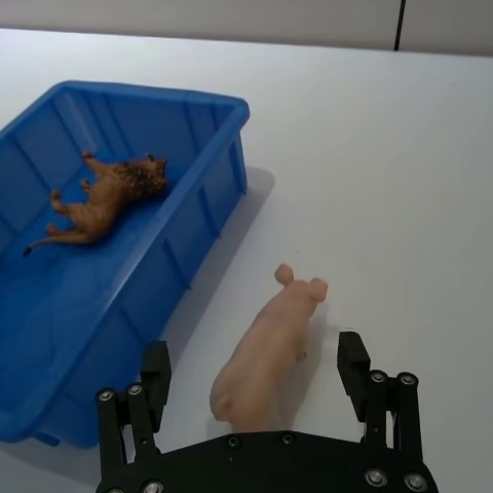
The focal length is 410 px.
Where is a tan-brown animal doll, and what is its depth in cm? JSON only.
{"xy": [265, 358], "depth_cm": 18.5}
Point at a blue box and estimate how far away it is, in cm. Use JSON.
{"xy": [21, 338], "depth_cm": 26.5}
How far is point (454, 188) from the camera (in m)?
0.29
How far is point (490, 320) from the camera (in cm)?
22.9
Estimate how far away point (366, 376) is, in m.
0.15
